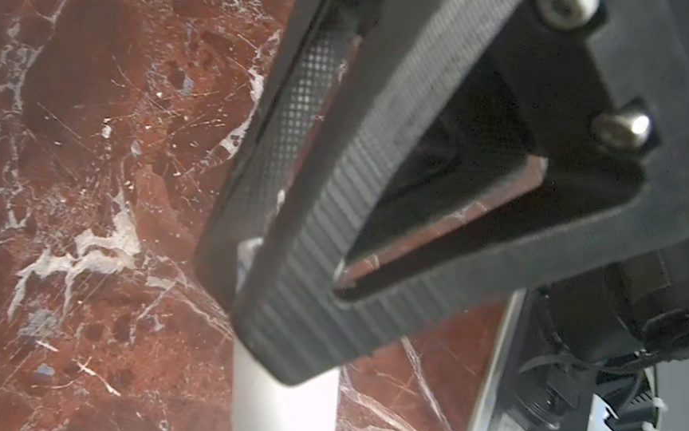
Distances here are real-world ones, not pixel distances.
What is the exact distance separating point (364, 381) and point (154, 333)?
14.2 cm

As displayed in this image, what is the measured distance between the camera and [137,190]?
1.085ft

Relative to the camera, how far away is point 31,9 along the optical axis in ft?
1.114

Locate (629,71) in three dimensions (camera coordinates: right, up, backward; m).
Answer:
(0.039, 0.019, -0.083)

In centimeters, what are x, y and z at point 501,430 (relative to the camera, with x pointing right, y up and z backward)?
(10.5, -14.0, -41.5)

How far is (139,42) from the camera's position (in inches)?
14.93

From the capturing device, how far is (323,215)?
78 millimetres

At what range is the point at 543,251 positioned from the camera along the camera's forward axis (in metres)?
0.093

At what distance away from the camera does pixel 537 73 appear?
90mm

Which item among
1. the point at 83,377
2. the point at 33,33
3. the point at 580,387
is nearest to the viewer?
the point at 83,377

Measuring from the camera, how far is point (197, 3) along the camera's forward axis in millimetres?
429

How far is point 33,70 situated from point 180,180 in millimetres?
121

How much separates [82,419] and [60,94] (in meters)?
0.192

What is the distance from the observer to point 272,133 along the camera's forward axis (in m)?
0.100

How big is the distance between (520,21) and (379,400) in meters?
0.317

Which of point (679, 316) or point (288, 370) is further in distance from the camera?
point (679, 316)

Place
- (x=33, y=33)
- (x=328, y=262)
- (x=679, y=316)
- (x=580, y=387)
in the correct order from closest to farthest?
(x=328, y=262)
(x=33, y=33)
(x=679, y=316)
(x=580, y=387)

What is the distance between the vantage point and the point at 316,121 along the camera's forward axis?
0.111m

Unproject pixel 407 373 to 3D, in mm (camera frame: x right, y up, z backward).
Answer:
(39, -100, -391)

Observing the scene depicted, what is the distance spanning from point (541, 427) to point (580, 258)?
0.368 m

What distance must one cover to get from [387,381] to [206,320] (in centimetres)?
13.1

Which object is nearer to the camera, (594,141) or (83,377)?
(594,141)
